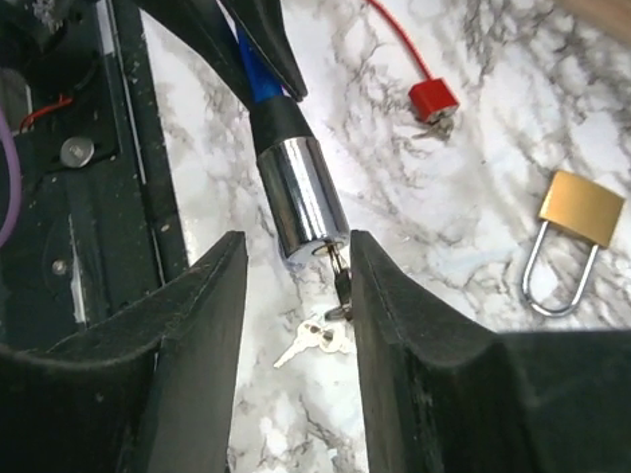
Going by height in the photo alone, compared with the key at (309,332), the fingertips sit higher.
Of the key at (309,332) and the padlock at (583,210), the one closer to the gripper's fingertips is the key.
